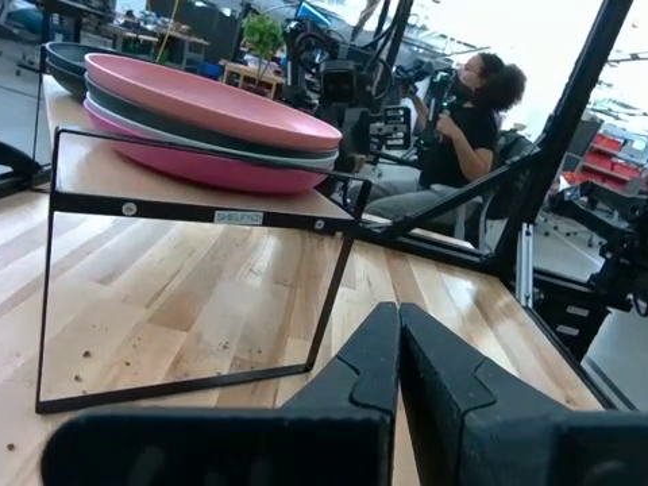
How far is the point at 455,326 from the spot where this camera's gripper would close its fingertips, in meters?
0.489

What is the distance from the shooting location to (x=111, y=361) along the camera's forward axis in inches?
13.95

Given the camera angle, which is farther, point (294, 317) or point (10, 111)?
point (10, 111)

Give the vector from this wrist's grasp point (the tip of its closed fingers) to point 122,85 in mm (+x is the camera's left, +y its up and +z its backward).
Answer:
(145, 118, -177)

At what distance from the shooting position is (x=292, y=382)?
0.381 m

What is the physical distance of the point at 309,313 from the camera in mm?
496

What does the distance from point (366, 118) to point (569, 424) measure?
578mm

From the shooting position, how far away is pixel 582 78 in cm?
67.0

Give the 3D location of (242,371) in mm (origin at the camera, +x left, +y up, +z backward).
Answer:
(69, -110, -378)

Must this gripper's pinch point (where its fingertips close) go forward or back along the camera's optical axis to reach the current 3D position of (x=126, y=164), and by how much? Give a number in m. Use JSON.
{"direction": "forward", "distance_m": 0.194}

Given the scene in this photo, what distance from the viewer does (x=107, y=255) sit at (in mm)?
499

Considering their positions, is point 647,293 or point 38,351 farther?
point 647,293

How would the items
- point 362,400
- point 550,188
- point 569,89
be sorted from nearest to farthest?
point 362,400, point 569,89, point 550,188

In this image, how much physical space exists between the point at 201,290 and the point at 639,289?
80.6cm

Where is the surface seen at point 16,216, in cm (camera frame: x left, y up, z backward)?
(34.7, 3.0, -52.5)

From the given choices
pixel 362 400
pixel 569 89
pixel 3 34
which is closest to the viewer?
pixel 362 400

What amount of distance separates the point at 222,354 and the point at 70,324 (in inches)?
4.94

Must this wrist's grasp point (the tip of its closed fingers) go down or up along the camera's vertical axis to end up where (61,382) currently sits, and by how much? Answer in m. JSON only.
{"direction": "down", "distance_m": 0.079}

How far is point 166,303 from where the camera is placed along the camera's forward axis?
0.446 meters

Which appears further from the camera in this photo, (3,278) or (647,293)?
(647,293)

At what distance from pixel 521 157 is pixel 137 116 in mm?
645

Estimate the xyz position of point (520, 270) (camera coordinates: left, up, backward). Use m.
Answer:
(-0.342, -0.048, -0.732)

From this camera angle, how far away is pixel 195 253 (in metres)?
0.563

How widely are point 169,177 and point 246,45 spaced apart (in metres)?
2.093

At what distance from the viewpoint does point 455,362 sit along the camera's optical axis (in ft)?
0.231

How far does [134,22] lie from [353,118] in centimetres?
520.5

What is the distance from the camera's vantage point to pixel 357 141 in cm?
57.5
